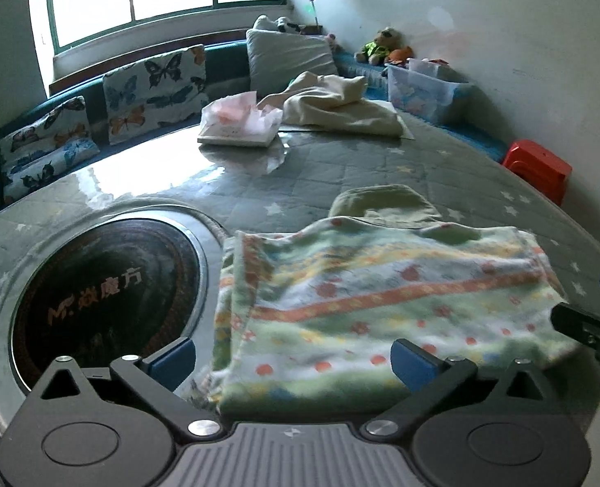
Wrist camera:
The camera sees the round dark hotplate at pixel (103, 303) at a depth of 22.9cm.
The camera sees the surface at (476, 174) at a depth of 38.7cm.
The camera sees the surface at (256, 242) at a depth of 25.2cm.
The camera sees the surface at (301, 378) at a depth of 15.7cm.
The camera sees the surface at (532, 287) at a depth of 20.4cm.
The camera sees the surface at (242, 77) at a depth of 167.6cm.
